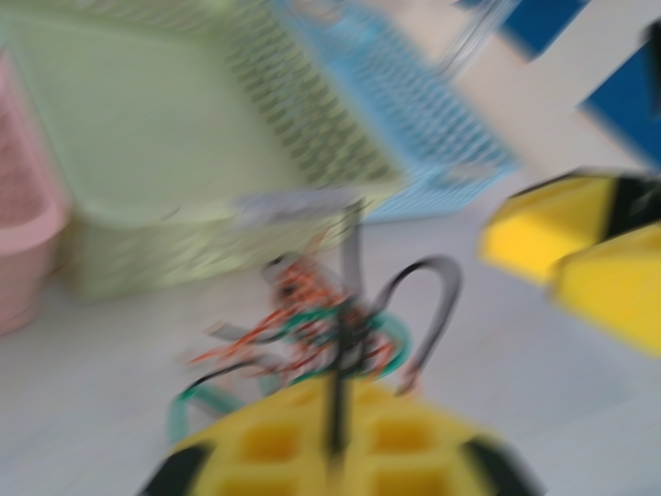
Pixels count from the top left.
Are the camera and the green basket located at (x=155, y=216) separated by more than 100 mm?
Yes.
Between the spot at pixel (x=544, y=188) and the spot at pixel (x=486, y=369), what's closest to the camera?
The spot at pixel (x=544, y=188).
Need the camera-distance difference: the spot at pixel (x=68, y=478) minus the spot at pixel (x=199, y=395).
Approximately -45 mm.
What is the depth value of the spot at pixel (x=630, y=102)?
Approximately 604 mm.
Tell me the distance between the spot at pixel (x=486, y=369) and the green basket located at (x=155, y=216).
Approximately 281 mm.
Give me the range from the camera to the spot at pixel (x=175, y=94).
Approximately 347 mm.
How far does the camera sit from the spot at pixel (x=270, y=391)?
Approximately 226 mm.
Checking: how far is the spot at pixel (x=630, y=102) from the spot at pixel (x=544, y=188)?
Approximately 579 mm.
